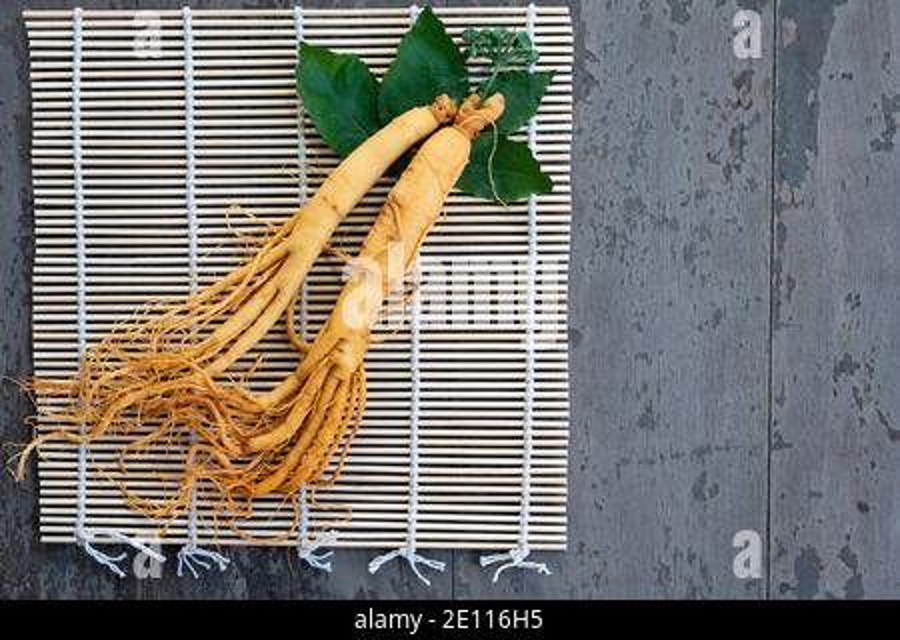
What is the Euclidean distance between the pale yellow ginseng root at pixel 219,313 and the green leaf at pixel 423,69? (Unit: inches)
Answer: 5.6 inches
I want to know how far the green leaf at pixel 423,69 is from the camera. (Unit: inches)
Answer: 26.9 inches
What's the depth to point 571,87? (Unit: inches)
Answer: 27.6 inches
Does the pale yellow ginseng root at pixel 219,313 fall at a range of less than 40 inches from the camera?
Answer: Yes
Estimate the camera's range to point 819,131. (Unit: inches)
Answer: 27.9 inches
